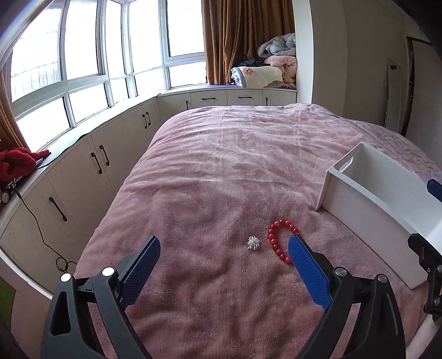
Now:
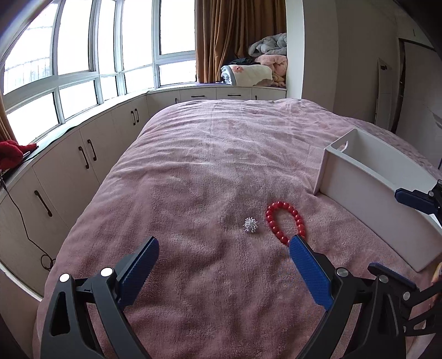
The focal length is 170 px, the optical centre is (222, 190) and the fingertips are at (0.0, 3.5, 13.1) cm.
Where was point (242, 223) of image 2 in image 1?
[246, 241]
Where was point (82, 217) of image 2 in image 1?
[100, 230]
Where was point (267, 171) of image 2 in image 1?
[273, 188]
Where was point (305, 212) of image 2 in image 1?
[305, 230]
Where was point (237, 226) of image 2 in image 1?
[241, 243]
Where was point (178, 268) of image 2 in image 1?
[188, 280]
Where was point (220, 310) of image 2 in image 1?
[222, 317]
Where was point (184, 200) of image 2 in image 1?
[195, 218]
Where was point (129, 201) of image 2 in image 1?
[144, 217]
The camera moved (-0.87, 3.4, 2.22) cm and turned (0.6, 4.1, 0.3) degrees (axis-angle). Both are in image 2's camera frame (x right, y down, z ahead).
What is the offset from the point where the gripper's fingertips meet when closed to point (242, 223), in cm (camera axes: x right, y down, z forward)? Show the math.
Match in image 1: (246, 241)
Lens distortion: too large to triangulate
Depth ≈ 22.6 cm
Right of the camera = (x - centre x) · depth / focal length = (242 - 222) · 22.6 / 170 = 2.7 cm
Down from the camera = (y - centre y) · depth / focal length = (223 - 190) · 22.6 / 170 = 4.4 cm
Offset = (right, down, depth) - fingertips = (2.7, 4.4, 22.6) - (0.0, 3.5, 13.1) = (2.7, 0.9, 9.5) cm
Between the fingers? no
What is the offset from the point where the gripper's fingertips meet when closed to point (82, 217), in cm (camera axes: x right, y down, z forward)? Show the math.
Match in image 1: (100, 230)
Lens distortion: too large to triangulate
Depth ≈ 22.2 cm
Right of the camera ≈ -24.8 cm
Down from the camera ≈ 4.8 cm
Offset = (right, down, depth) - fingertips = (-24.8, 4.8, 22.2) - (0.0, 3.5, 13.1) = (-24.8, 1.3, 9.1) cm
Between the fingers? no
